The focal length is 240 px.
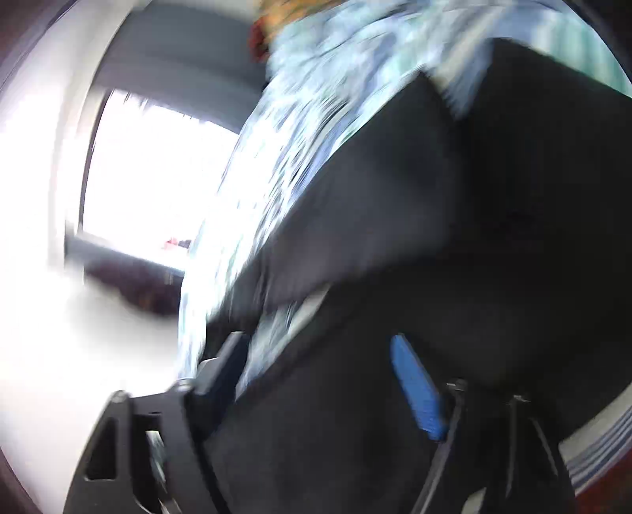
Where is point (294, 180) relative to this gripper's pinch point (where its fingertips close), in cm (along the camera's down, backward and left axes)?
(-17.5, -22.8, 3.8)

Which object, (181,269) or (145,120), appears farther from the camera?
(181,269)

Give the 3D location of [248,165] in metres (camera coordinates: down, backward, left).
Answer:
(-0.386, -0.803, 0.254)

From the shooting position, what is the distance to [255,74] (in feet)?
5.708

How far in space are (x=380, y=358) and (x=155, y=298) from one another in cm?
299.1

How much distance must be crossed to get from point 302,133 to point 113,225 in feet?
11.104

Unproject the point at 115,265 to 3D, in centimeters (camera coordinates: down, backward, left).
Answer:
(-6.1, -203.7, 227.6)

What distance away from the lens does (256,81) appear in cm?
178.5

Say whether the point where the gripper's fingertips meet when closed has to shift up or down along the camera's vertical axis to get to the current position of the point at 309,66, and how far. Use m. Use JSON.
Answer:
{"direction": "up", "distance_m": 0.654}

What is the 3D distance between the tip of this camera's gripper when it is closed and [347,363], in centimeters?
3.6

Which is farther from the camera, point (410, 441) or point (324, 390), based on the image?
point (324, 390)

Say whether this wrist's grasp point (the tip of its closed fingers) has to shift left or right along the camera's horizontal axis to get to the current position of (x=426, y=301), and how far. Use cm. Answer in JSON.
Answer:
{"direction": "right", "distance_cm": 5.4}

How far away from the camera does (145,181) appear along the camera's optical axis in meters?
2.287

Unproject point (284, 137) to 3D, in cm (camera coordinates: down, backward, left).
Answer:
(-31.7, -51.1, 8.0)

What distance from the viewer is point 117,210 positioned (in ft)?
7.543

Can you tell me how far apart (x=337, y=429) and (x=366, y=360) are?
0.168 ft

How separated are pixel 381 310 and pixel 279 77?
112.4 cm

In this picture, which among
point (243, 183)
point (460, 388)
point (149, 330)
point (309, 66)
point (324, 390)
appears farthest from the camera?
point (149, 330)

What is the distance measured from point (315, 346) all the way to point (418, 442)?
0.352ft

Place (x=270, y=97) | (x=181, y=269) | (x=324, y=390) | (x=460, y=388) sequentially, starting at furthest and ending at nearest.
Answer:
(x=181, y=269) > (x=270, y=97) > (x=324, y=390) > (x=460, y=388)

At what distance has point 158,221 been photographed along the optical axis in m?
2.760

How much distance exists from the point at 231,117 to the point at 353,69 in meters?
2.149

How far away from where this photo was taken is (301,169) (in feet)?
1.139

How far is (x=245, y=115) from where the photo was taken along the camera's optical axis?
6.224 feet

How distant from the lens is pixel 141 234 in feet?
9.050

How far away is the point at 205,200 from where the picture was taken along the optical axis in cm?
282.5

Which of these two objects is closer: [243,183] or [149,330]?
[243,183]
